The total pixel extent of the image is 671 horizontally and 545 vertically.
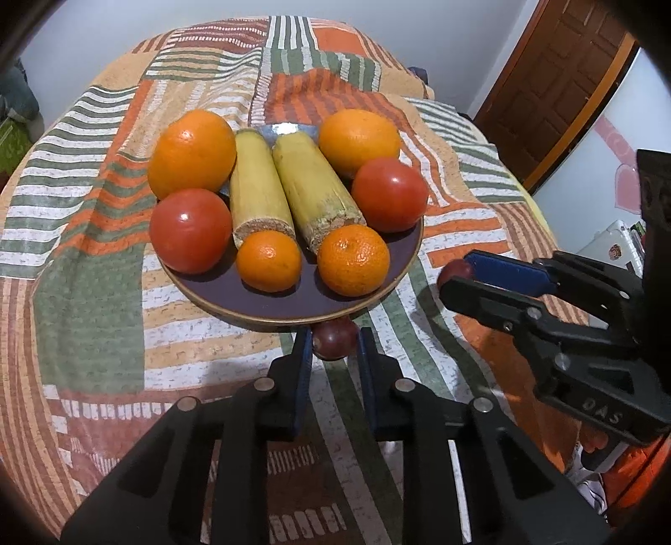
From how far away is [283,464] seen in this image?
96 mm

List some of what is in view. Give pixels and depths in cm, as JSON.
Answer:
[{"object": "dark red fruit", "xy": [334, 345], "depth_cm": 11.9}]

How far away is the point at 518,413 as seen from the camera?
4.25 inches

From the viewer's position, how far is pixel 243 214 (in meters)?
0.127

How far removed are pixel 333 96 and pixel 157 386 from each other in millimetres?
345

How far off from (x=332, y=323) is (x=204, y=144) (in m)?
0.122

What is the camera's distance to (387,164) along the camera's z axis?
0.477ft

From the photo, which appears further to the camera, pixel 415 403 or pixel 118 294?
pixel 118 294

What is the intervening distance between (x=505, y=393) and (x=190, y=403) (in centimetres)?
15.8

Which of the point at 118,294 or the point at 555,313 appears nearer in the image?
the point at 118,294

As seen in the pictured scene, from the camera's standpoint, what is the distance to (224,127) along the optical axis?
13.2cm

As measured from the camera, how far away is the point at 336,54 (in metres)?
0.346

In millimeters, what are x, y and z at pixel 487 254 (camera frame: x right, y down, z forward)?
(86, -9, 130)

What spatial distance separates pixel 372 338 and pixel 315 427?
5.3 cm

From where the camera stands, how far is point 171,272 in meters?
0.119

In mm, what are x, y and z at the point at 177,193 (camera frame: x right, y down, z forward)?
(-83, -40, 111)

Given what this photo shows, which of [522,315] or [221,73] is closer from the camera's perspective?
[522,315]

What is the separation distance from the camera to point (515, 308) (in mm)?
91
